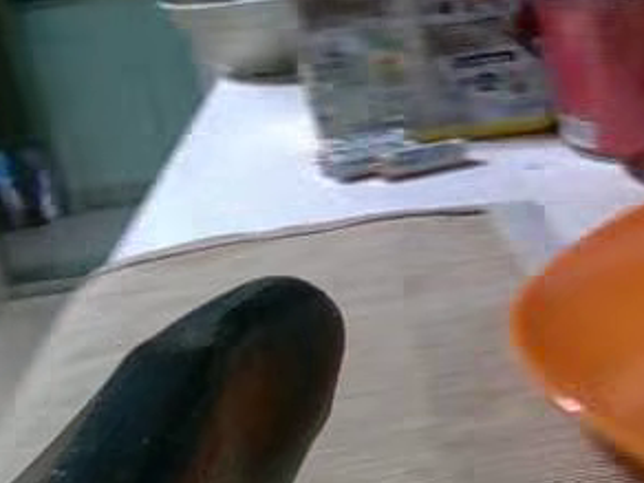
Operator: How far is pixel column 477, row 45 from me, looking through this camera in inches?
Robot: 18.2
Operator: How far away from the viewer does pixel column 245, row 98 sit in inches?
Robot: 26.1
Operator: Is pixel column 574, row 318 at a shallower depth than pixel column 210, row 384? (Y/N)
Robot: N
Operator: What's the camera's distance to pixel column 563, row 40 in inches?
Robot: 16.1
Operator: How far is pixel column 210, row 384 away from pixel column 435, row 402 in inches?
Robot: 7.1
